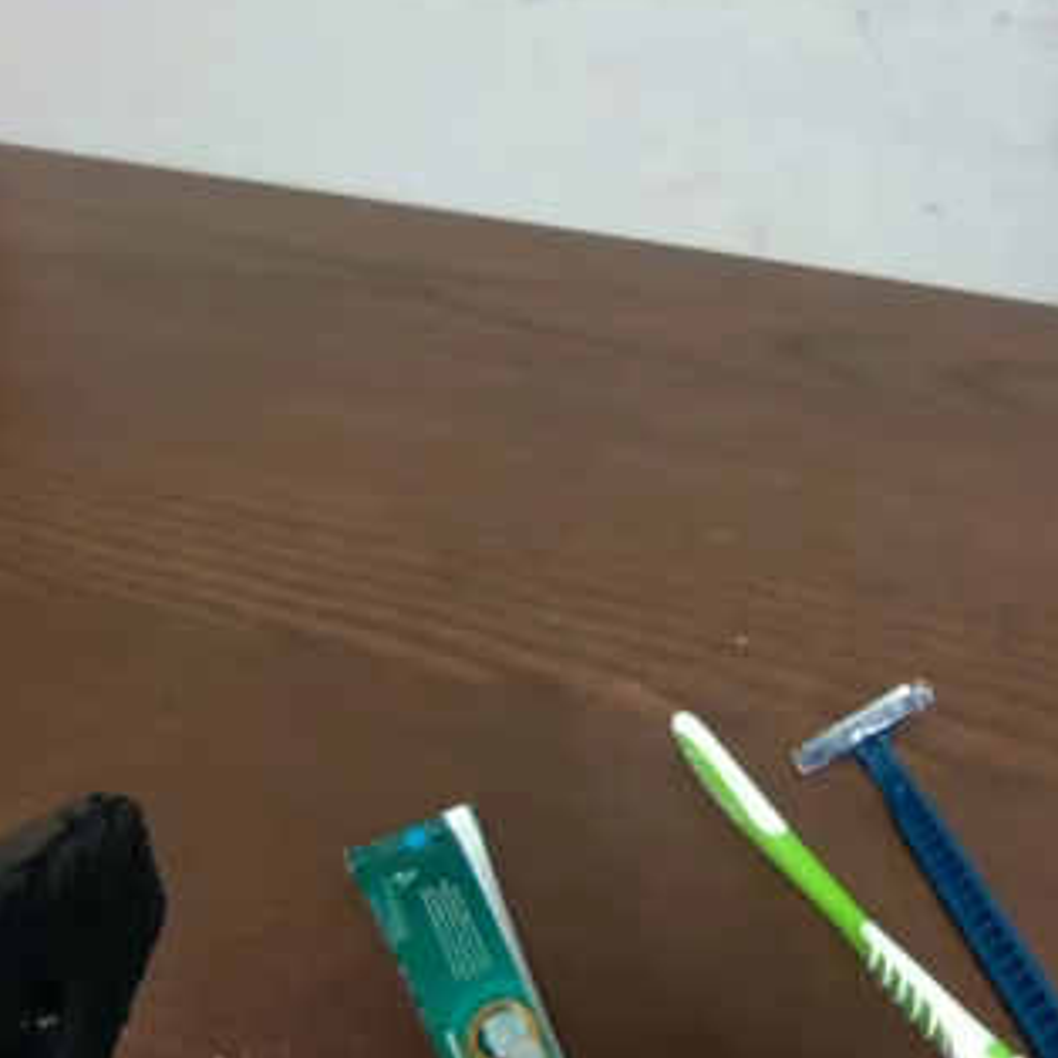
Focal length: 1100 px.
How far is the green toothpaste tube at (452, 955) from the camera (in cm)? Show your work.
Actual size ≈ 2.5 cm
Opposite edges: (406, 974), (512, 931)
Apparent size = √((512 − 406)² + (974 − 931)²) = 114 px
Depth = focal length × actual size / apparent size = 1100 × 2.5 / 114 = 24.1 cm
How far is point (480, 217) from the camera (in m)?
0.634
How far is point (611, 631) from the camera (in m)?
0.356
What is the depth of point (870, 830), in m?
0.297
